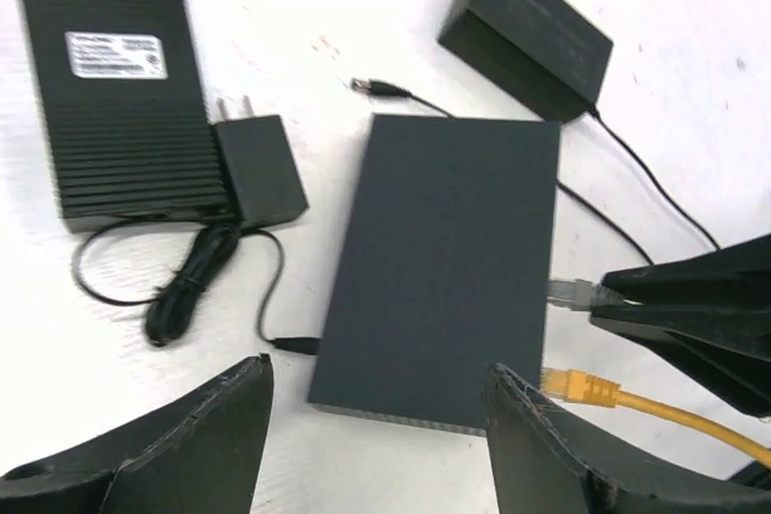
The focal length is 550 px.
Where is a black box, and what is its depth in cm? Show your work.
Location: (435, 314)
Edges: (342, 252), (547, 282)
Span in pixels = sqrt((547 - 342)^2 + (282 - 252)^2) = 207 px
Actual span ≈ 9.9 cm
Distance from the camera = focal length * actual span / span in pixels = 550 * 9.9 / 207 = 26.3 cm
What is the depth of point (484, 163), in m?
0.274
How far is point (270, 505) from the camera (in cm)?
26.2
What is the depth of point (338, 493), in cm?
27.7
